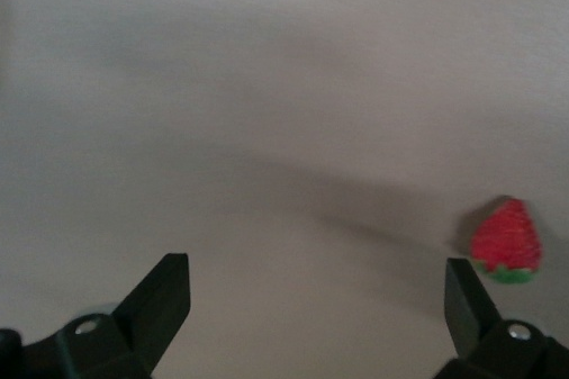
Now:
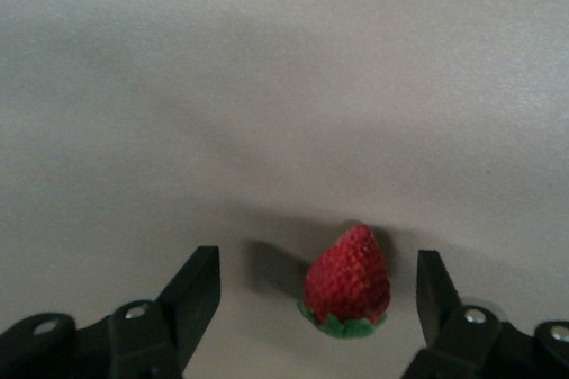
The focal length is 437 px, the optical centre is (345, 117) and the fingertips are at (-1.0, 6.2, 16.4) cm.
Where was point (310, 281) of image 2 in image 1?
[478, 241]
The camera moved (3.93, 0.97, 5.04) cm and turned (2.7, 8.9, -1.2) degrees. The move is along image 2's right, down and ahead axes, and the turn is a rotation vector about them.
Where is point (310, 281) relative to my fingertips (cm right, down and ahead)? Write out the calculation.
Same point in image 1: (478, 241)
Lens distortion: small
With the camera's turn undone = (478, 241) rotated by (-2.7, -8.9, 1.2) degrees = (405, 261)
Shift in x = 405 - 310 = 95 px
Pixels from centre = 405 - 345 = 60 px
Depth = (focal length * move right - pixels from centre * move ahead) / shift = (437 * 3.93 - 60 * 5.04) / 95 = (1717.41 - 302.4) / 95 = 1415.01 / 95 = 14.9 cm
Right of the camera = (x - centre x) * depth / focal length = (310 - 345) * 14.9 / 437 = -1.2 cm
Down from the camera = (y - centre y) * depth / focal length = (281 - 117) * 14.9 / 437 = 5.6 cm
Offset = (right, down, depth) - fingertips = (-1.2, 5.6, 14.9) - (-1.0, 6.2, 16.4) = (-0.2, -0.6, -1.5) cm
Between the fingers? yes
